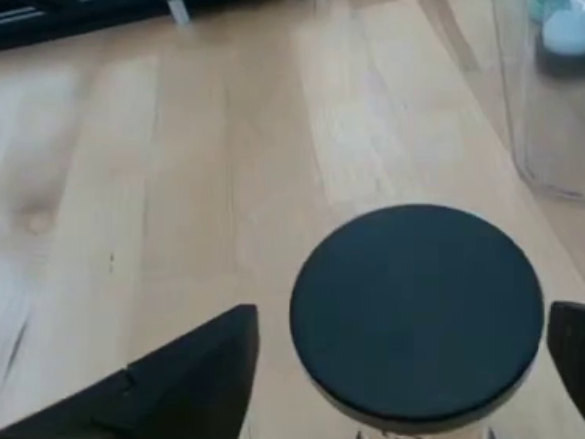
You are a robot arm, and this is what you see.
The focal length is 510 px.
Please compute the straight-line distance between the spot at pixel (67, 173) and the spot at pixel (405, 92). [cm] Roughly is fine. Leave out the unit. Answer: 20
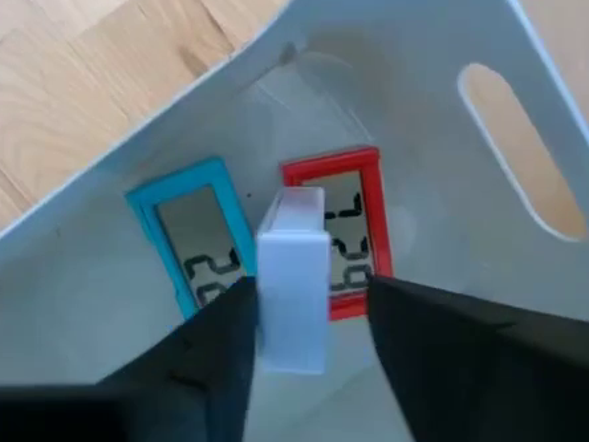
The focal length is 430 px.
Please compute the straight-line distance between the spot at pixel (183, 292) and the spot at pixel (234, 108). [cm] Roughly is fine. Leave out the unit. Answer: 7
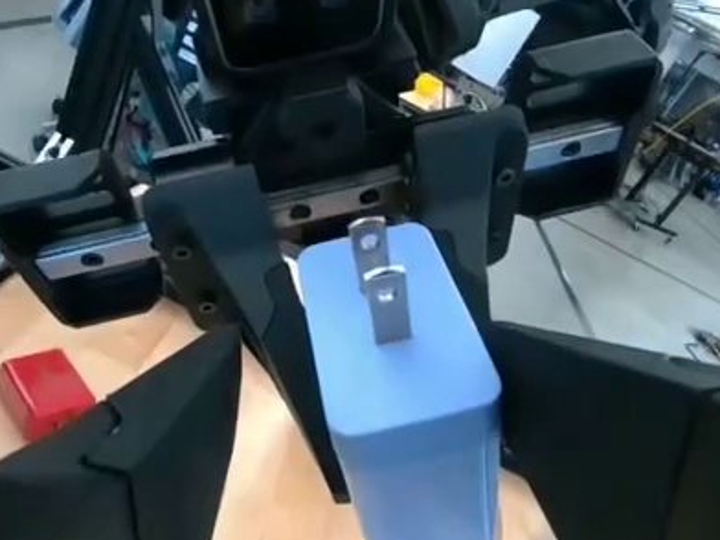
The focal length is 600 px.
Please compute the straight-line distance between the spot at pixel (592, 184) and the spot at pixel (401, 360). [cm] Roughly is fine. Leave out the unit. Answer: 13
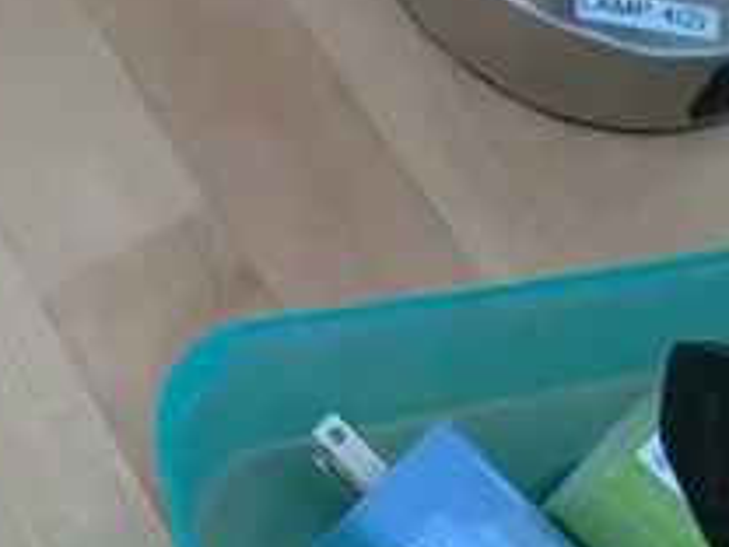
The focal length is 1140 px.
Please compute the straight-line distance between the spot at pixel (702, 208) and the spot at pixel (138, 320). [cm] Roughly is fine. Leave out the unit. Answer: 14
